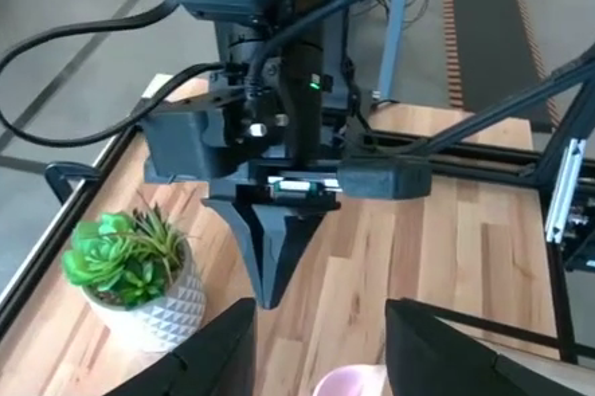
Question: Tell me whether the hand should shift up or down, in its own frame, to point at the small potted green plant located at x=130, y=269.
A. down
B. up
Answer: A

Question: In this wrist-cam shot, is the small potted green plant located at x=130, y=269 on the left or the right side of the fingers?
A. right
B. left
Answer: B

